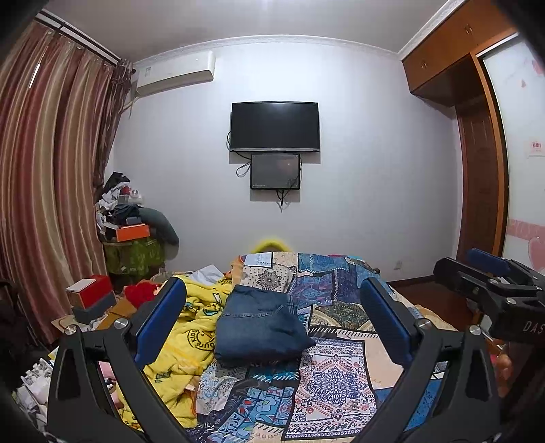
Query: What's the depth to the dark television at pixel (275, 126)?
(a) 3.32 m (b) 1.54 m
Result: b
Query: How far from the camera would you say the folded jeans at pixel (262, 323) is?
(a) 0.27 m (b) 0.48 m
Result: b
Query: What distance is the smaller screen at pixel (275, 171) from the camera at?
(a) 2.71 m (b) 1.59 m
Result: b
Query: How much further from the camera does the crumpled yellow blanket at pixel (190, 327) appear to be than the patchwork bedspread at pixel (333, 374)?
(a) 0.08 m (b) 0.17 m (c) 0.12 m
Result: b
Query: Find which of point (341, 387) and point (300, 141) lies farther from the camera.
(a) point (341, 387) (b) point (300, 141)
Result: b
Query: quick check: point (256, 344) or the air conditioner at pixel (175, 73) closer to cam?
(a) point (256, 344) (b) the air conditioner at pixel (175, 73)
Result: a
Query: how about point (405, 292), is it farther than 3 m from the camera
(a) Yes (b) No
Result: b
